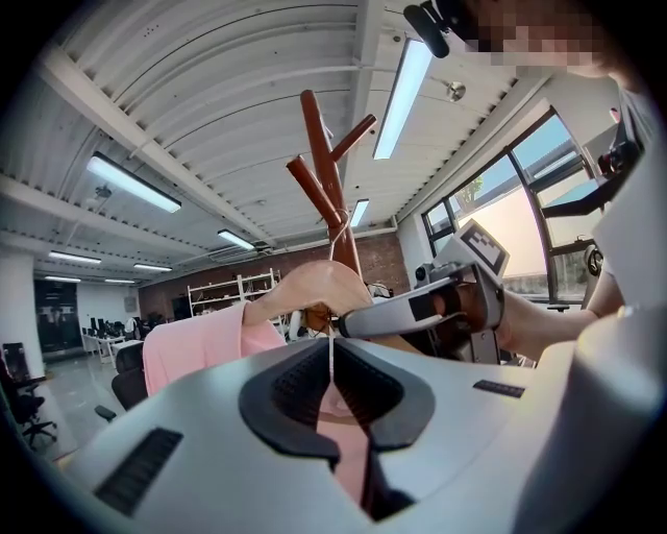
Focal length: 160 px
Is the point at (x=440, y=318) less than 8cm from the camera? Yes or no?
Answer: No.
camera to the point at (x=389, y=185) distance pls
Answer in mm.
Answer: 2817mm.
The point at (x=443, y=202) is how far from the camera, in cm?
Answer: 310.8cm.
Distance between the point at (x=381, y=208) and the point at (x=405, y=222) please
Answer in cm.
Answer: 90.1cm.
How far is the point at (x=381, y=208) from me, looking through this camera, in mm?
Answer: 3911mm.
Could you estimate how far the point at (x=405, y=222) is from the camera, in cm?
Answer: 421.7cm.
